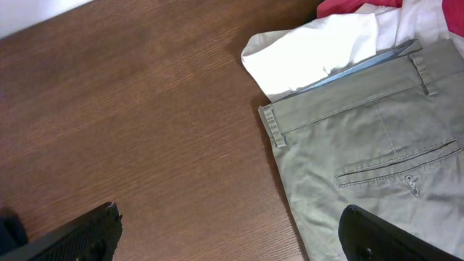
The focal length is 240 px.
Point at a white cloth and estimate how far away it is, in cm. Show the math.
Position in the image: (291, 57)
Endpoints: (248, 70), (445, 20)
Size in the image = √((445 - 248)² + (70 - 20)²) = 203 px
Physical size ≈ 23.3 cm
Distance from the camera = focal length · physical size / size in the image = 240 · 23.3 / 203 = 27.5 cm
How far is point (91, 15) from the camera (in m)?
0.311
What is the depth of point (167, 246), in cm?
28.9
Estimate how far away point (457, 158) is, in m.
0.257
